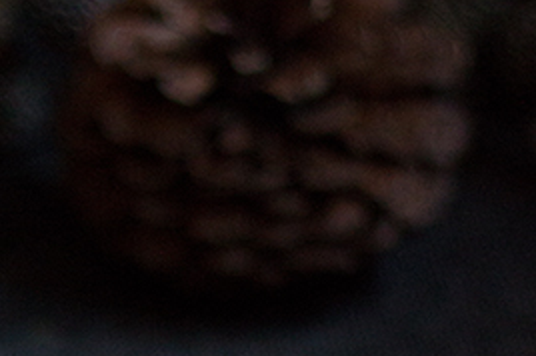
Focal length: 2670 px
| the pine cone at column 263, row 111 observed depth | 79.3 cm. |
